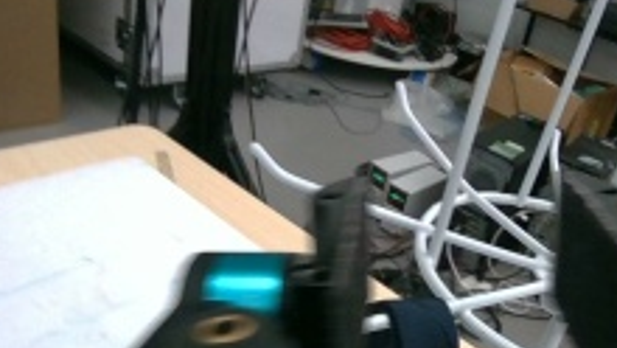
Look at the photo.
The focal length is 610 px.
**At what distance from the camera does pixel (595, 71) appear?
A: 9.1 ft
B: 15.3 ft
C: 25.8 ft**
A

**Pixel (363, 54) or pixel (130, 189), farther from camera?
A: pixel (363, 54)
B: pixel (130, 189)**
A

**Guess how far pixel (391, 150) is from the lens.
A: 68.5 ft
B: 15.8 ft
C: 7.6 ft
D: 32.9 ft**
C

**Next: pixel (63, 273) or pixel (307, 124), which is closer to the camera?
A: pixel (307, 124)
B: pixel (63, 273)**
B

**How far away does pixel (584, 122) sit from the point where this was shot?
A: 1.9 ft
B: 15.4 ft
C: 3.9 ft
D: 7.7 ft**
D

